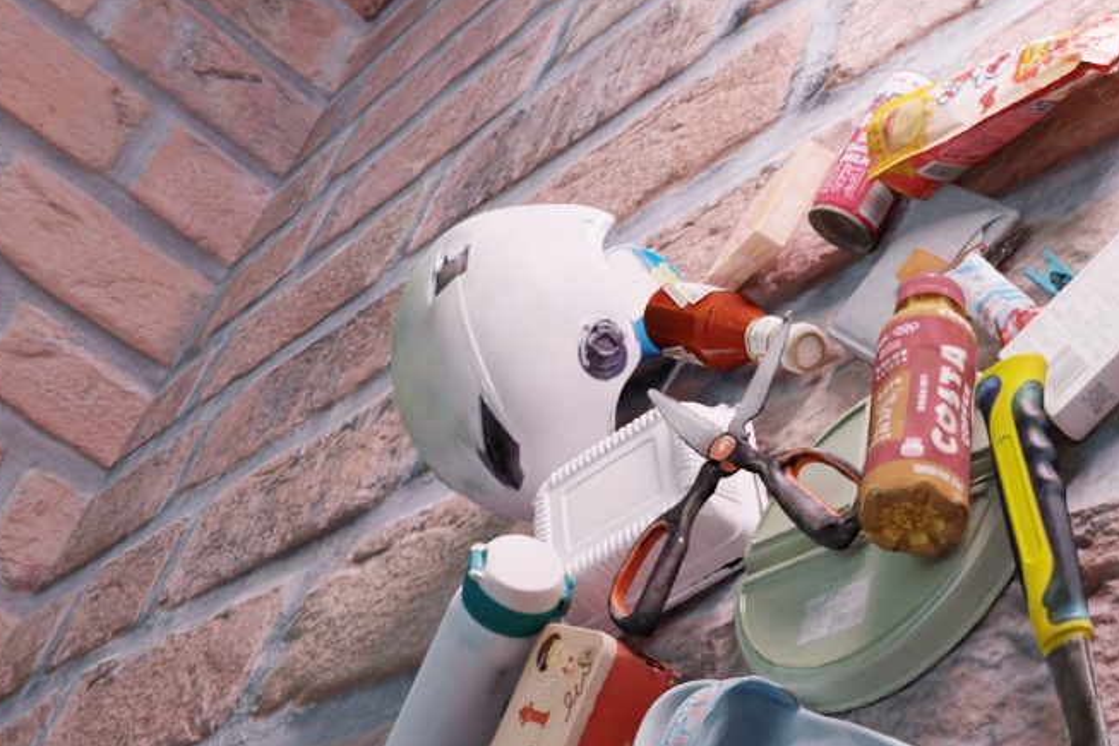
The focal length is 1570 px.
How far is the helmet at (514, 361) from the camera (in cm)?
120.6
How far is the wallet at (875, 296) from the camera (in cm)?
102.2
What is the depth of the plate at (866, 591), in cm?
90.4
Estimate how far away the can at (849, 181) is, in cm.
114.4
